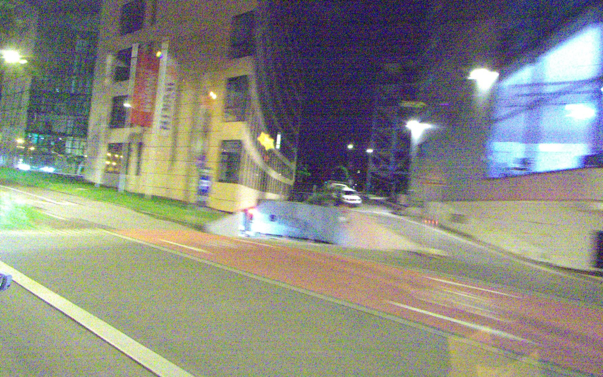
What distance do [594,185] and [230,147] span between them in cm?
1784

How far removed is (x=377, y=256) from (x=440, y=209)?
1473 centimetres

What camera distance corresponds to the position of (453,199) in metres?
19.1

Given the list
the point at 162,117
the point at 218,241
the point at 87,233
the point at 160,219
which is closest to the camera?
the point at 87,233

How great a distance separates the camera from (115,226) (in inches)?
327

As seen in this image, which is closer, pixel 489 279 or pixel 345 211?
pixel 489 279

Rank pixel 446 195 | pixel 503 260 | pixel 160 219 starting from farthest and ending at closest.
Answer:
pixel 446 195 > pixel 160 219 > pixel 503 260

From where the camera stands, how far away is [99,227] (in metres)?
7.77

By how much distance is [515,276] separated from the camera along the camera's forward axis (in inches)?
305

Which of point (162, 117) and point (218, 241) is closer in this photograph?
point (218, 241)

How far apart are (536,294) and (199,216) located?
35.9ft

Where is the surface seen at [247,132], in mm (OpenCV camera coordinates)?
(-3333, -3703, 18451)

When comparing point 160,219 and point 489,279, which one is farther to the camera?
point 160,219

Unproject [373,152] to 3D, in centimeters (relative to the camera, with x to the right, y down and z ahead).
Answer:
(935, -570, 4114)

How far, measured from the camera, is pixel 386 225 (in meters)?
14.6

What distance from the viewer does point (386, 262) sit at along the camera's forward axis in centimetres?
777

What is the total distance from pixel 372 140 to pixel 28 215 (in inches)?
1505

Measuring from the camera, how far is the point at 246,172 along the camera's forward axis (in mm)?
20742

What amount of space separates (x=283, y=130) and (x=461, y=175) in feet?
122

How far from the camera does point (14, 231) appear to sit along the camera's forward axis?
627 cm

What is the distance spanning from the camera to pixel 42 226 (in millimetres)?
6977

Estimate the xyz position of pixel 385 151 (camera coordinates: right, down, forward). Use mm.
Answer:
(10899, -5755, 40765)

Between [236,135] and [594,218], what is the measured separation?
2081 centimetres
